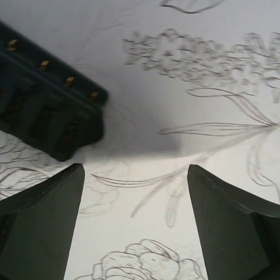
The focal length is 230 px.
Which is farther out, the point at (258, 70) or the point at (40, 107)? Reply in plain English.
the point at (258, 70)

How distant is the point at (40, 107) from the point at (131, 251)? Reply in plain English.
Roughly 14.2 cm in a straight line.

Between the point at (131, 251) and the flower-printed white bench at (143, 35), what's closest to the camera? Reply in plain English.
It looks like the flower-printed white bench at (143, 35) is nearer.

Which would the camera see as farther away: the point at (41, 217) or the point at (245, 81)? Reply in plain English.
That would be the point at (245, 81).

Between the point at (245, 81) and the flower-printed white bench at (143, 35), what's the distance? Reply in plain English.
That's roughly 7.2 cm.

